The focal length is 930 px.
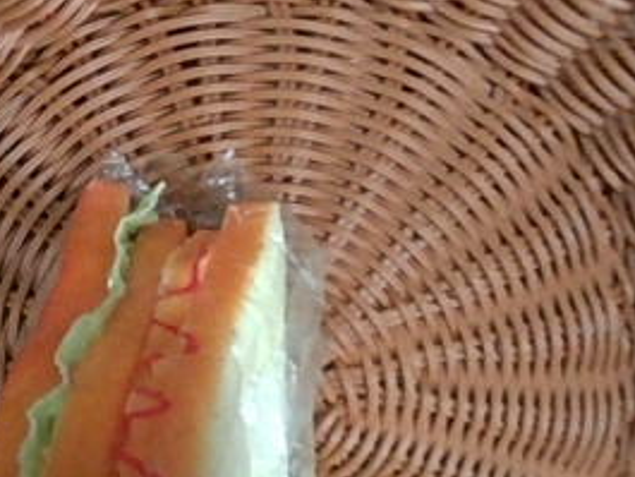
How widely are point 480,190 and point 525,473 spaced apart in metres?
0.08

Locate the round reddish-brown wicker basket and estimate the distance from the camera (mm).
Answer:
[588, 135], 266 mm

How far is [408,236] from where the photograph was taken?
25.9cm

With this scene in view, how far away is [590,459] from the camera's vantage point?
0.28 m

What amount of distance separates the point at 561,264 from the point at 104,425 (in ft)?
0.48

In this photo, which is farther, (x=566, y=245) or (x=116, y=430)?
(x=566, y=245)

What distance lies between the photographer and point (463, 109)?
259 millimetres

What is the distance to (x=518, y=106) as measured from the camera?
263 mm

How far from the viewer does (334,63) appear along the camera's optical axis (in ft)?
0.83

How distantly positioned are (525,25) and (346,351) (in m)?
0.10

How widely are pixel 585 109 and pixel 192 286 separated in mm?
121

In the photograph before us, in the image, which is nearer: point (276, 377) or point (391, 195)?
point (276, 377)

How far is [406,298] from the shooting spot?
0.26 meters

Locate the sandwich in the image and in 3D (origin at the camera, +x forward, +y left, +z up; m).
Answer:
(147, 437), at (0.163, 0.030, -0.035)

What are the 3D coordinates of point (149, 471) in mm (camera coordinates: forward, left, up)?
(156, 29, -40)

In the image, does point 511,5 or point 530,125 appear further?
point 530,125

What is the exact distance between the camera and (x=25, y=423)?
170mm

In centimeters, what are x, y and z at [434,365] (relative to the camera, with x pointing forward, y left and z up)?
(26.4, -3.1, -3.5)

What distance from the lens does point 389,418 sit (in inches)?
10.41
